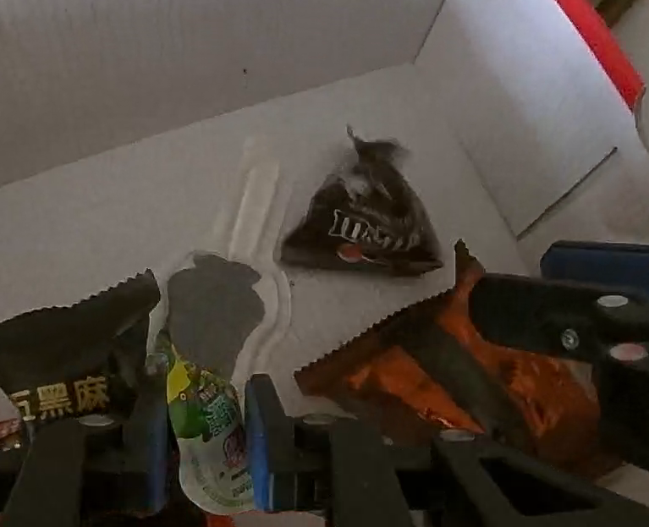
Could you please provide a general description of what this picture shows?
The picture shows several packaged items lying inside a white box, with dark mechanical gripper fingers in the foreground.
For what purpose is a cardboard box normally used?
A cardboard box is normally used for storing or transporting goods.
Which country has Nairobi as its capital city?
Kenya
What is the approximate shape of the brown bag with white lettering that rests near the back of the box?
The bag is roughly triangular, narrowing to a twisted point at the top.
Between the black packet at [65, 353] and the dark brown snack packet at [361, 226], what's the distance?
Around 0.125 meters
